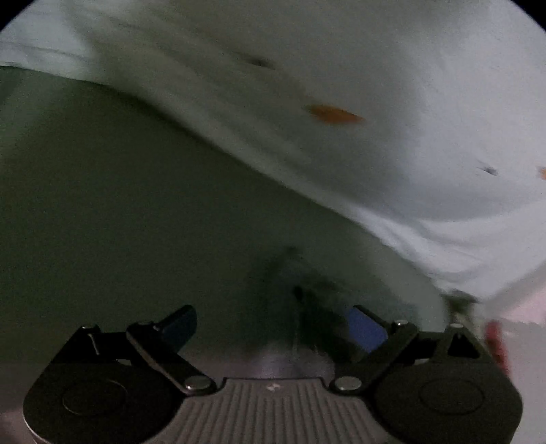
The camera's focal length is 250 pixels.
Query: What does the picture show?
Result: A dark gripper reaches towards a dark, crumpled-looking object on a dim surface, with a pale, blurry backdrop behind.
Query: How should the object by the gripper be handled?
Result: Gently, with a light grip.
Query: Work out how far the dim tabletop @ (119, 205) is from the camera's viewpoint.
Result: 21.4 centimeters.
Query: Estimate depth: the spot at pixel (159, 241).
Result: 22.5 centimeters.
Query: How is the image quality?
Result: Dim and blurry.
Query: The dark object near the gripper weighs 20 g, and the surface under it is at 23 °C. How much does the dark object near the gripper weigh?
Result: The dark object near the gripper weighs 20 g.
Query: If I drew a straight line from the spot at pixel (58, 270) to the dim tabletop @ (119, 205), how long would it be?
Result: 9.0 centimeters.
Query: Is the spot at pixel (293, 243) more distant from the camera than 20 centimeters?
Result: Yes.
